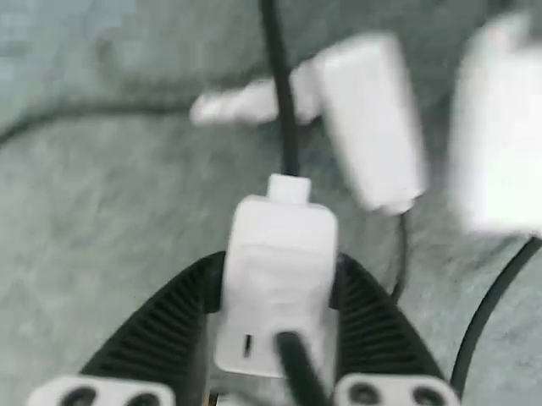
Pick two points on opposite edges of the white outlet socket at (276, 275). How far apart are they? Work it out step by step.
Physical size ≈ 3.2 cm
Edge pixels: (224, 273), (334, 279)
Size in pixels = √((334 - 224)² + (279 - 273)²) = 110 px
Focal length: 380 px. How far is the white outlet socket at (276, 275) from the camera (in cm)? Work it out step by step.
Distance = focal length · physical size / size in pixels = 380 · 3.2 / 110 = 11.1 cm
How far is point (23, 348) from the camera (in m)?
0.192
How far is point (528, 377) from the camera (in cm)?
19.0
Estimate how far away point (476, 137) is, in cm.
13.9
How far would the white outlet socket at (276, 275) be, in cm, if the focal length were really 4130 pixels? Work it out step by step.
Distance = focal length · physical size / size in pixels = 4130 · 3.2 / 110 = 120.1 cm
